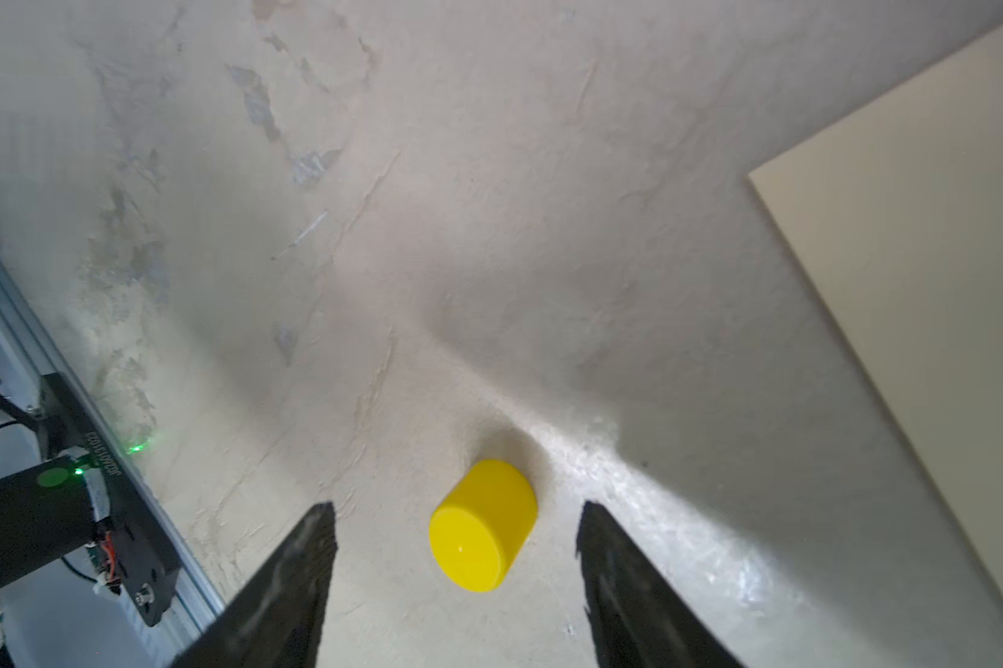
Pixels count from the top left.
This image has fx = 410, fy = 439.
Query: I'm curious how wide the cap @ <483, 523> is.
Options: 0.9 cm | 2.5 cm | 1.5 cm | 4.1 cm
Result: 2.5 cm
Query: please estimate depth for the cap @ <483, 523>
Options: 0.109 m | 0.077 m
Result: 0.109 m
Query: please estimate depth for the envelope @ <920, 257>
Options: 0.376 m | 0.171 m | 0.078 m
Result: 0.078 m
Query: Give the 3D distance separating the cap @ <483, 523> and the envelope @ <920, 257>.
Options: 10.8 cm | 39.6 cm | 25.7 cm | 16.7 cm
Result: 10.8 cm
